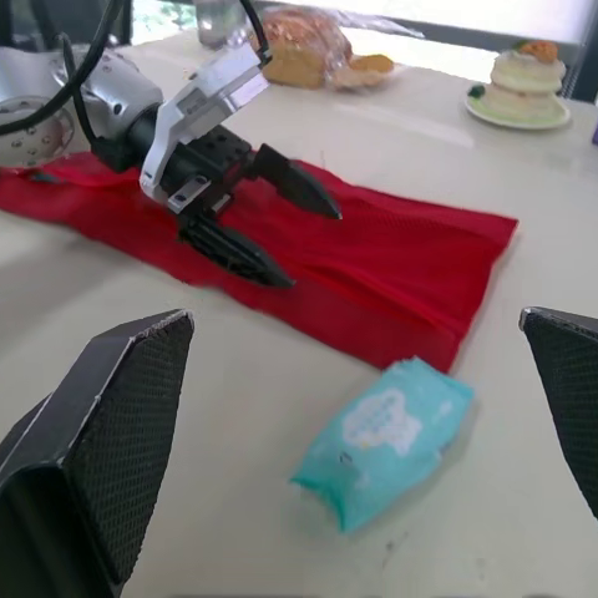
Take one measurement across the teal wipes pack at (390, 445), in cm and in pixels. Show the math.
Actual size ~ 4.9 cm
Opposite edges: (352, 403), (423, 480)
Size in pixels = sqrt((423 - 352)**2 + (480 - 403)**2) = 105 px
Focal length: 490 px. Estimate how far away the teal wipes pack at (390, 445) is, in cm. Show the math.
Depth = focal length * actual size / size in pixels = 490 * 4.9 / 105 = 22.9 cm
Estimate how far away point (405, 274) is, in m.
0.338
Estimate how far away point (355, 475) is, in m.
0.221
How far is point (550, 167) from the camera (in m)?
0.483
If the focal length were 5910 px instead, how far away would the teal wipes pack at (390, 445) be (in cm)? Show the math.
Depth = focal length * actual size / size in pixels = 5910 * 4.9 / 105 = 275.8 cm
